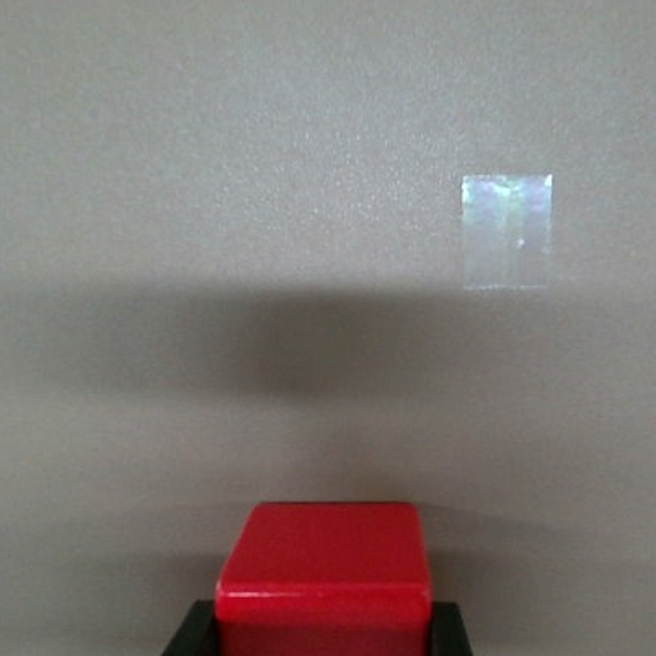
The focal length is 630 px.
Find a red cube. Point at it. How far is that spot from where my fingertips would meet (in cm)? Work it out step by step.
Where the fingertips would meet: pixel (324, 636), depth ≈ 16.4 cm
Red cube: pixel (322, 629), depth ≈ 14.3 cm
Forward = object depth − fingertip depth = 14.3 − 16.4 = -2.1 cm
Right of the fingertips ≈ 0.1 cm
Down from the fingertips ≈ -1.0 cm
Total distance = √(forward² + right² + down²) = √((-2.1)² + 0.1² + (-1.0)²) = 2.3 cm
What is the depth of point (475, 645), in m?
0.19
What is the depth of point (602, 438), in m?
0.17
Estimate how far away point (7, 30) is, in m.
0.15
